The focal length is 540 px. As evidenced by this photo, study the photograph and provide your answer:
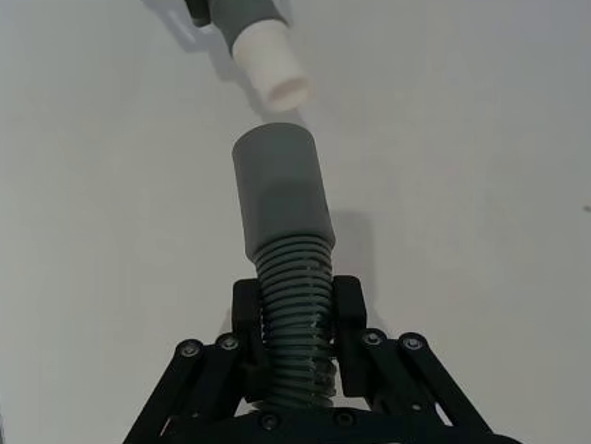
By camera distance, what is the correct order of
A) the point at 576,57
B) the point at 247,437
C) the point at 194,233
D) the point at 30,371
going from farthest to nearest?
the point at 576,57
the point at 194,233
the point at 30,371
the point at 247,437

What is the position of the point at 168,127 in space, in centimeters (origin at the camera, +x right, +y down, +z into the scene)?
(-7.0, -5.2, 29.5)

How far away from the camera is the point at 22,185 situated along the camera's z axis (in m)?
0.269

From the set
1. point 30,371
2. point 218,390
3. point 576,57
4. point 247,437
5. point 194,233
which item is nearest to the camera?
point 247,437

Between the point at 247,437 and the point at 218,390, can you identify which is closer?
the point at 247,437

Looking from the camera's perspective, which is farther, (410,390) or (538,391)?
(538,391)

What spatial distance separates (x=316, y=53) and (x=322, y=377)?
230 millimetres

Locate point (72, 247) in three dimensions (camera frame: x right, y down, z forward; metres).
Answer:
(-0.108, 0.012, 0.256)

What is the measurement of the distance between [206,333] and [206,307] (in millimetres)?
13

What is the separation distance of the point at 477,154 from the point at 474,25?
106mm

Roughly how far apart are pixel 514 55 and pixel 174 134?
221 mm

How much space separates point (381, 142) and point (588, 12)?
19.7 cm

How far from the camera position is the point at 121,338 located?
23.7 cm

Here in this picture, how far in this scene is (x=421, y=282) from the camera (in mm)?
265

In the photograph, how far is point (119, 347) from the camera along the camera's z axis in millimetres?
235

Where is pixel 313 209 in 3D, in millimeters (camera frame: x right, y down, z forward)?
(6, -4, 173)

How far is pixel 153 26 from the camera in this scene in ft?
1.081

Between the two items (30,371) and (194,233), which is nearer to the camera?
(30,371)

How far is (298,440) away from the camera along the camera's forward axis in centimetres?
11.2

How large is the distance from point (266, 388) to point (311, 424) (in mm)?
40

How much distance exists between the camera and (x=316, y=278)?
16.6cm

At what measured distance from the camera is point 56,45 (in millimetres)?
315

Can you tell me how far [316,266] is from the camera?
6.60 inches
